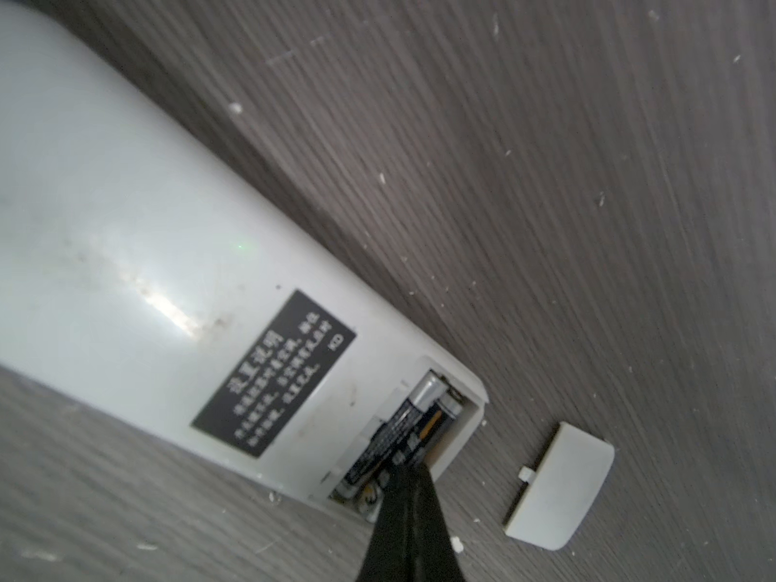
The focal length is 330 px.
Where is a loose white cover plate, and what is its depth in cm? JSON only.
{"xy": [559, 489], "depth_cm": 13.2}
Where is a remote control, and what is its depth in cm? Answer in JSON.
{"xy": [116, 241], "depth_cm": 6.1}
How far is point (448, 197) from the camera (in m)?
0.10
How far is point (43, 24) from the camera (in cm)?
5.7
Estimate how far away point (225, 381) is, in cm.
7.0
